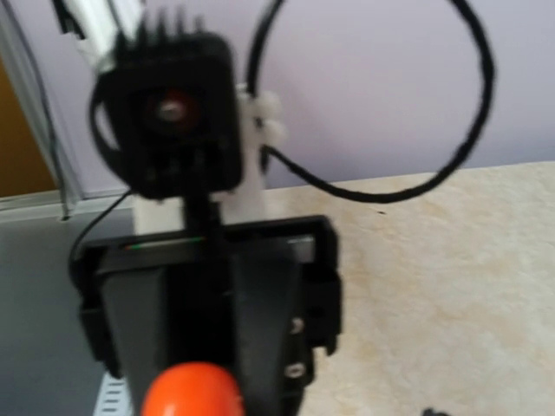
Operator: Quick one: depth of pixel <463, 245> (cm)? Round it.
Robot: 57 cm
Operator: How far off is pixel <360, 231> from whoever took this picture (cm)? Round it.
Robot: 62 cm
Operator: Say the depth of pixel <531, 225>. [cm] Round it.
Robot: 57 cm
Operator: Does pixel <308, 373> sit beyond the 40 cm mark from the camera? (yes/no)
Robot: no
